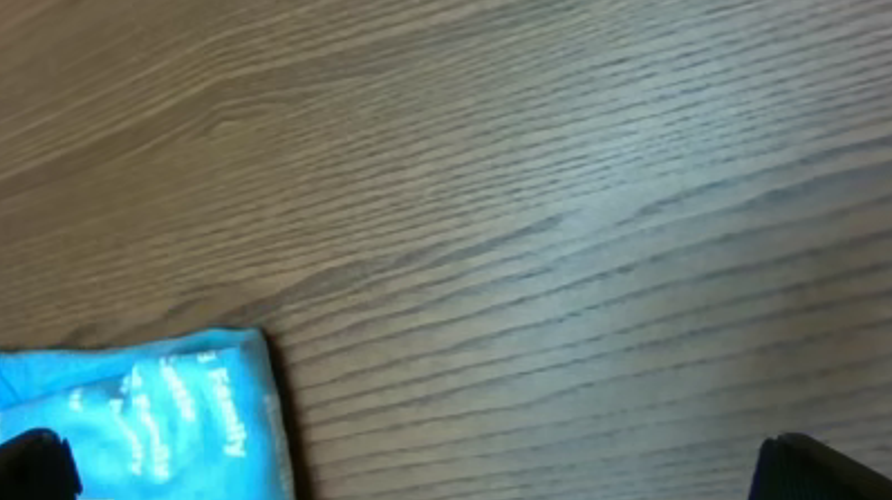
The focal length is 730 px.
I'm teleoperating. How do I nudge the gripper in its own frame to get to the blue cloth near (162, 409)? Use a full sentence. The TCP reaches the blue cloth near (162, 409) after a tool-frame translation of 5 inches left, 6 inches down and 8 inches forward.
